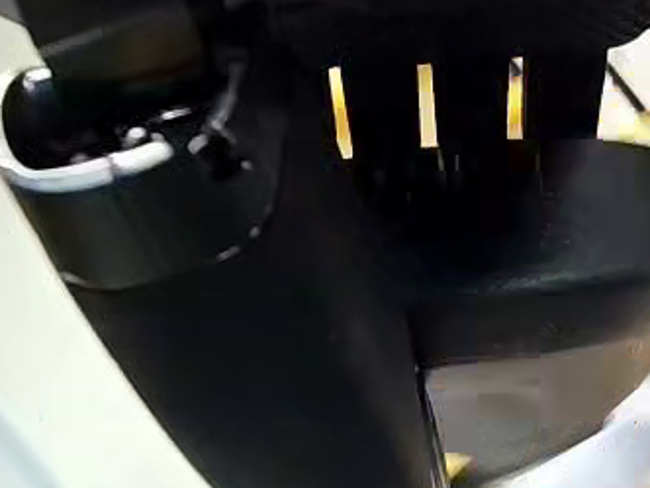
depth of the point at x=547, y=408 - 8.7 cm
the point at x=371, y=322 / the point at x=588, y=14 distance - 4.0 cm
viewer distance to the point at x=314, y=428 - 6.9 cm
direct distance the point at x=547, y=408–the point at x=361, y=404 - 3.6 cm
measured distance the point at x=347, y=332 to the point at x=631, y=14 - 4.5 cm
